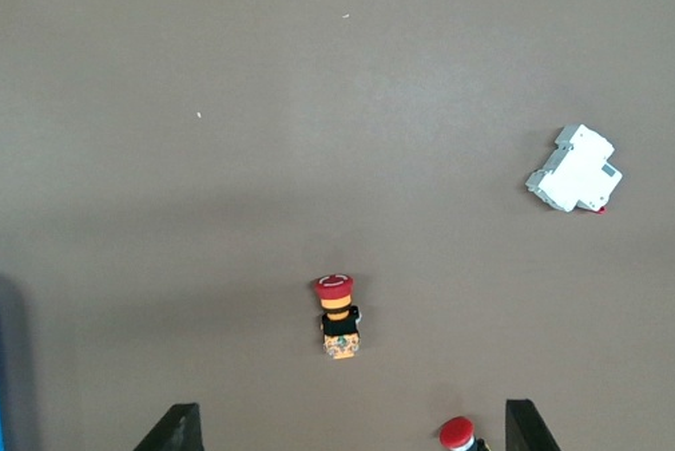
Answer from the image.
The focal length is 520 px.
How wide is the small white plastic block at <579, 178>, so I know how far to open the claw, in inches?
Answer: 3 in
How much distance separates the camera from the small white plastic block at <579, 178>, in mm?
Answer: 500 mm
